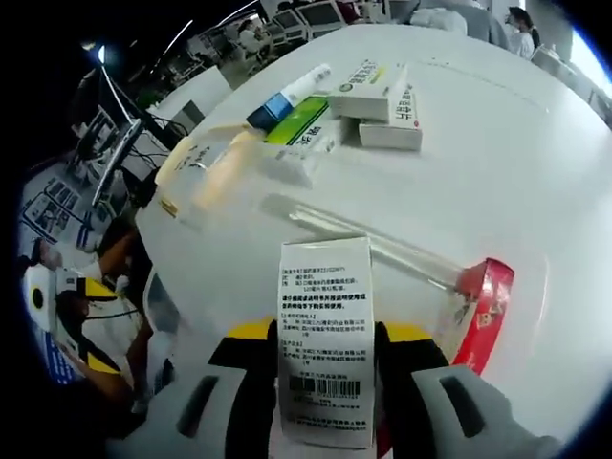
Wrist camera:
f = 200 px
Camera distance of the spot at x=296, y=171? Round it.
about 19 cm

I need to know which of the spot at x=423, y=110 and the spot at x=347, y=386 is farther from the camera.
the spot at x=423, y=110

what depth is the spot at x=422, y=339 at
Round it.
about 8 cm

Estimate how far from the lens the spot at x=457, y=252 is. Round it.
about 14 cm

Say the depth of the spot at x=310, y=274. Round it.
about 9 cm

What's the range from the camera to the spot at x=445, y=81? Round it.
about 23 cm

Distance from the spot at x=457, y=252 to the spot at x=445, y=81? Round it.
about 31 cm

